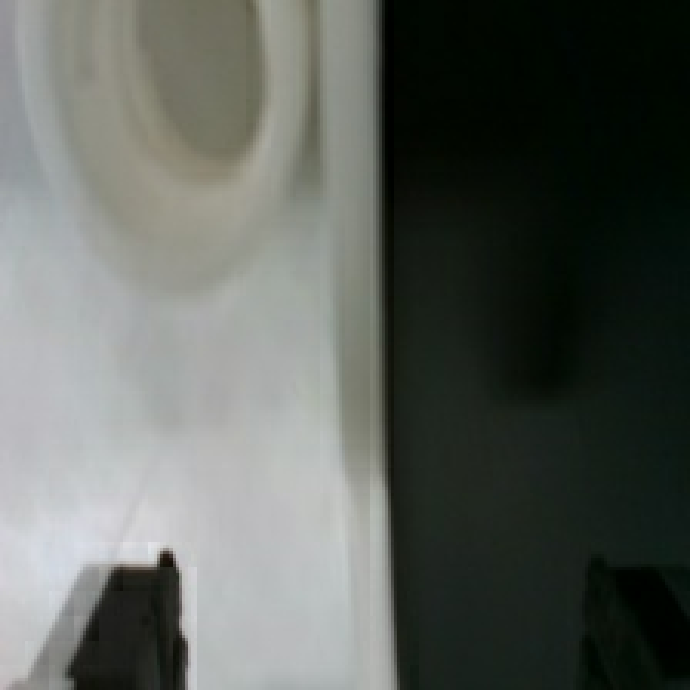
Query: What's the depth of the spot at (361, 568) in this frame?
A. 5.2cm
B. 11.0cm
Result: B
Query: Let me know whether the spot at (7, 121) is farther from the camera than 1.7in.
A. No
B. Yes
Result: B
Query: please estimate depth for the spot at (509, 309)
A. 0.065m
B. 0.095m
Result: B
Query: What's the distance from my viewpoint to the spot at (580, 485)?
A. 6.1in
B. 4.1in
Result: B
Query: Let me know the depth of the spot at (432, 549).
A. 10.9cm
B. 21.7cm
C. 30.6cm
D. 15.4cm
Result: A
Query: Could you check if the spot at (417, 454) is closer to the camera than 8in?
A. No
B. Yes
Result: B
